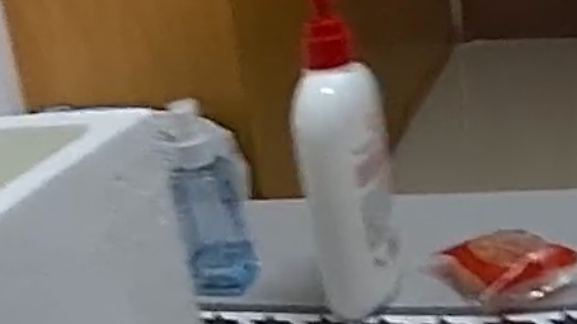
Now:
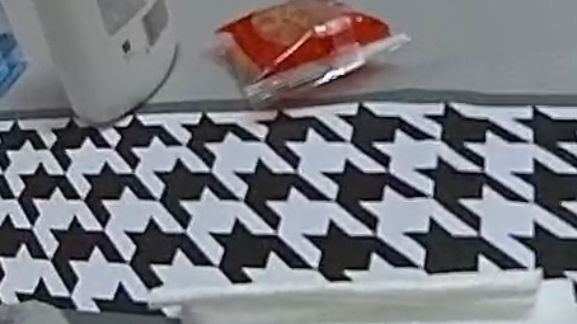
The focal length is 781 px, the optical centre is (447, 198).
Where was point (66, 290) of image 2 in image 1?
out of view
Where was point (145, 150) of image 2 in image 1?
out of view
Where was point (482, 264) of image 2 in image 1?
out of view
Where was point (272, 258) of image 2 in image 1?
out of view
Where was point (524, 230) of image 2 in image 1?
out of view
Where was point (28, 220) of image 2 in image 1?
out of view
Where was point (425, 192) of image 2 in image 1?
out of view
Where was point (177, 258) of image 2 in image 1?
out of view
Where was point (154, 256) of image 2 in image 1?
out of view
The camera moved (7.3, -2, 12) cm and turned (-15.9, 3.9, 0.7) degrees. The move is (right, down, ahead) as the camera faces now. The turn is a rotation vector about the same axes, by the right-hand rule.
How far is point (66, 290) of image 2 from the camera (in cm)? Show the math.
Match in image 1: out of view, so can't triangulate
Depth by eye ≈ 25.8 cm
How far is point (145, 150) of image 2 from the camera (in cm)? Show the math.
Match in image 1: out of view, so can't triangulate
Depth by eye ≈ 31.9 cm
